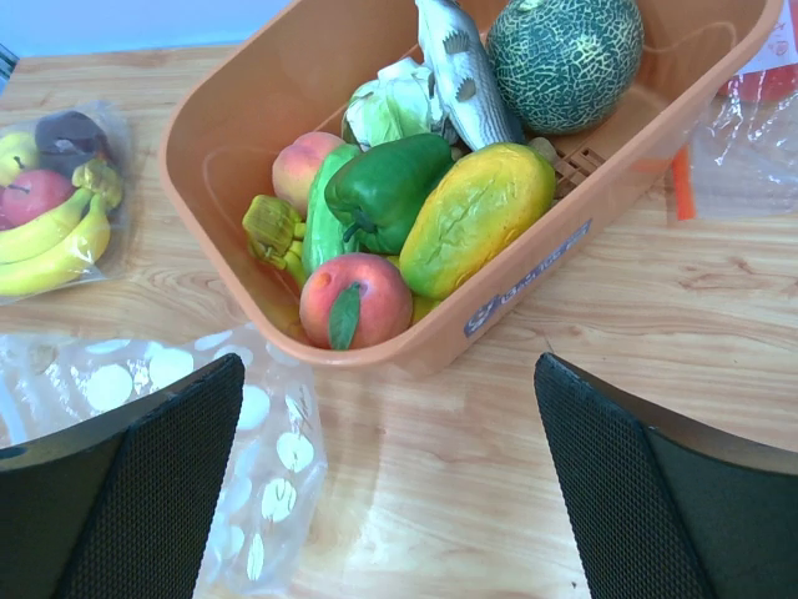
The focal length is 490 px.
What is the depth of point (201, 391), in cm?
11.5
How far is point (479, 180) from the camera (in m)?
0.269
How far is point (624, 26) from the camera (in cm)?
33.5
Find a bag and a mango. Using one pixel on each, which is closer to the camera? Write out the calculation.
Bag: pixel (65, 161), depth: about 54.5 cm
Mango: pixel (494, 194), depth: about 26.5 cm
Comparison: 26.5 < 54.5
Closer: mango
